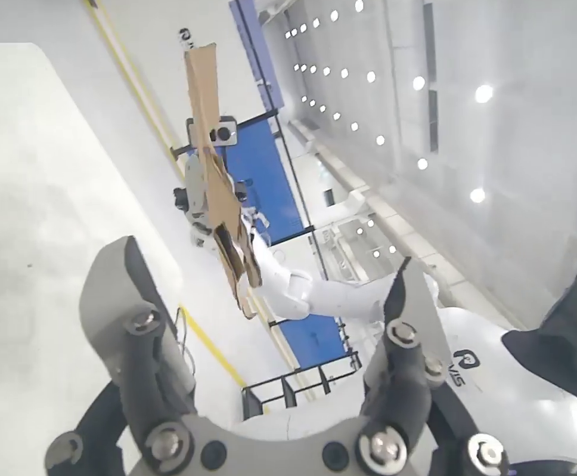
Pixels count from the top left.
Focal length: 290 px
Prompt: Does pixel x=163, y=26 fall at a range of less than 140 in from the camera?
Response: Yes.

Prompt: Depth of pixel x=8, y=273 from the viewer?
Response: 30.3 cm.

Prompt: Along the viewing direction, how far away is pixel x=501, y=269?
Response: 432.7 cm.

